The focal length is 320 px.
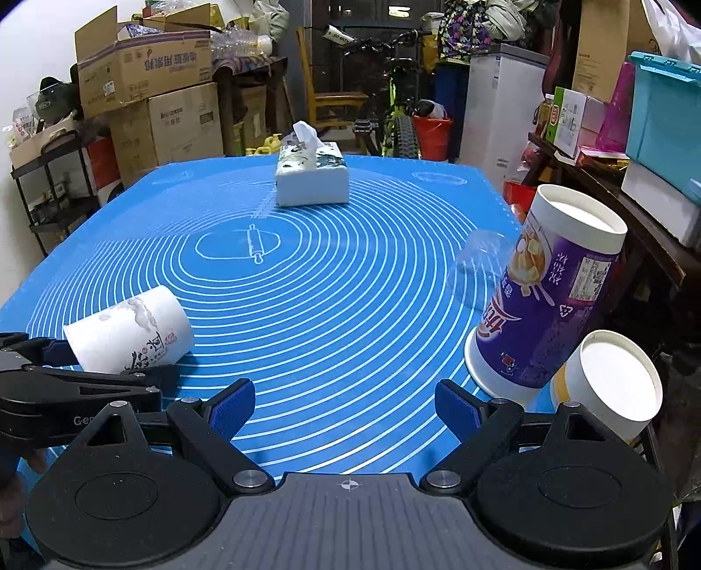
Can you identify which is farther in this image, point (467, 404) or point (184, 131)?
point (184, 131)

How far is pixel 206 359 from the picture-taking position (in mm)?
221

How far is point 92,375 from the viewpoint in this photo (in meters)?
0.119

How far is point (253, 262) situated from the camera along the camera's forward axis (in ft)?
1.022

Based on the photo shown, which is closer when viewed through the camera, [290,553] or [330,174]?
[290,553]

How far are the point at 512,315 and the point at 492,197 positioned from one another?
35.8 centimetres

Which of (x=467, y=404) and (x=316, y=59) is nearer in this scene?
(x=467, y=404)

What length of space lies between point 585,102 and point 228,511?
107.7 centimetres

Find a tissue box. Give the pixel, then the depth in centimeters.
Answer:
(312, 178), 37.9 centimeters

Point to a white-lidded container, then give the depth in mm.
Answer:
(614,386), 99 mm

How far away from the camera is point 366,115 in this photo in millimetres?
1592

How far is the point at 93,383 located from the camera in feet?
0.381

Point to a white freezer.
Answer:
[500,110]

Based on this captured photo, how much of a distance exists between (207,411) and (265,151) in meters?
1.703

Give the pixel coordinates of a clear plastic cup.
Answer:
[480, 268]

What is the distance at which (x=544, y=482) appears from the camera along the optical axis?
0.160 feet

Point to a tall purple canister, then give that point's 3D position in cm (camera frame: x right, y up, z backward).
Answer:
(548, 298), at (10.4, 0.5, -14.8)

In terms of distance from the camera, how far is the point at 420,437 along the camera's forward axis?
0.179m

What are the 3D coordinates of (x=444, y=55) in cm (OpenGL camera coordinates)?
(59.0, 155.5, -150.6)

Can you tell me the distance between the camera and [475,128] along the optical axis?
4.773 feet

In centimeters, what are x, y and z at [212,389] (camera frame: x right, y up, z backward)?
(-9.1, -5.4, -20.2)

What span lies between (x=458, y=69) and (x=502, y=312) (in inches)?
84.93

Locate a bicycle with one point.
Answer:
[397,110]
